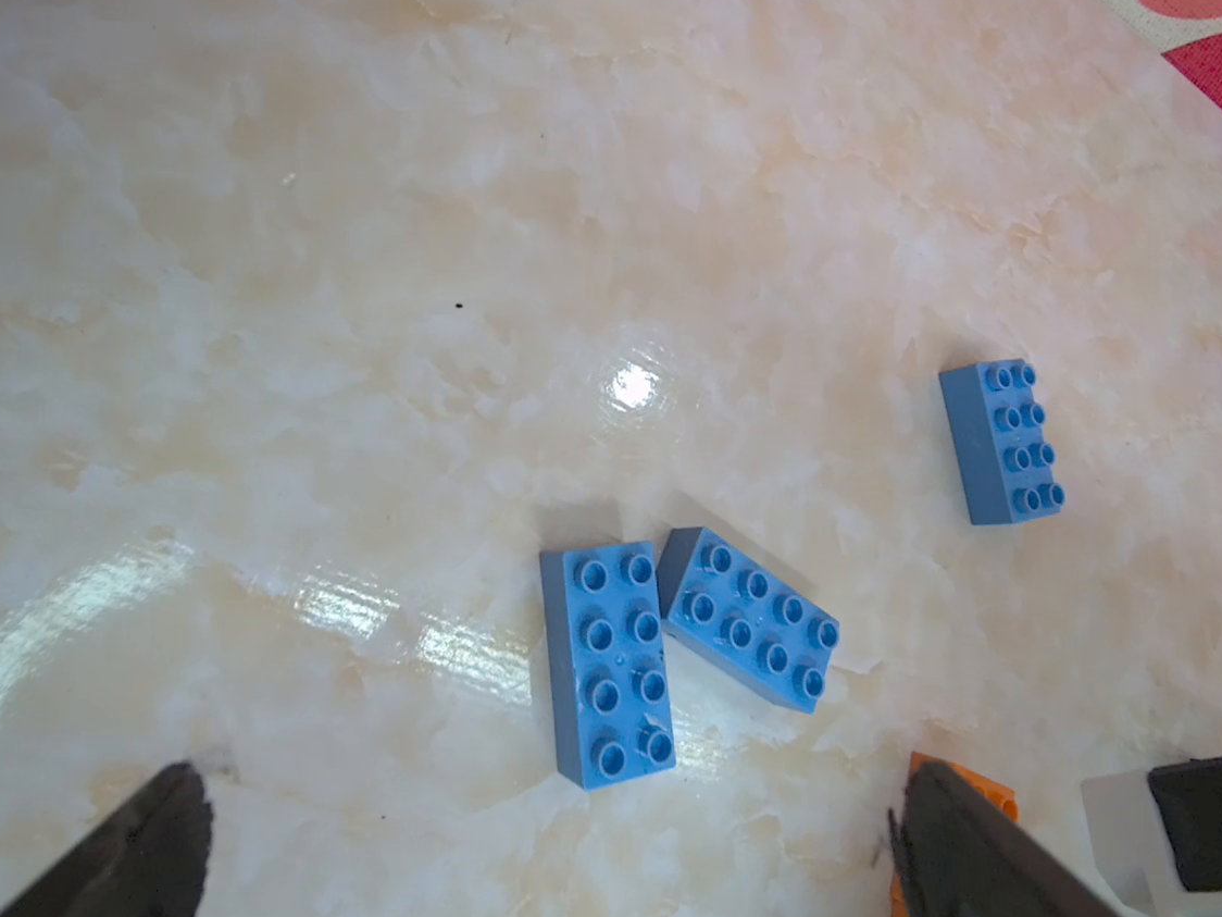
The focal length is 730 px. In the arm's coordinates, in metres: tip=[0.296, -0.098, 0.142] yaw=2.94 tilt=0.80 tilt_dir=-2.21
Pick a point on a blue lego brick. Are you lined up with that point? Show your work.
Blue lego brick: at (737, 616)
Going straight down, the gripper lands at: (381, 672)
Gap right in the image: about 0.112 m
Gap up in the image: about 0.014 m
Image right, in the arm's axes = (cos(yaw), sin(yaw)) = (cos(2.94), sin(2.94)) = (-0.980, 0.200)
Image up, in the arm's axes = (-sin(yaw), cos(yaw)) = (-0.200, -0.980)
Move = gap right * image right + gap up * image up = 0.112 * (-0.980, 0.200) + 0.014 * (-0.200, -0.980) = (-0.113, 0.009) m
Goal = tip + move = (0.296, -0.098) + (-0.113, 0.009) = (0.183, -0.089) m
Distance to move = sqrt((-0.113)^2 + 0.009^2) = 0.113 m
Lined up (within 0.02 m)? 0.113 >= 0.02, so no
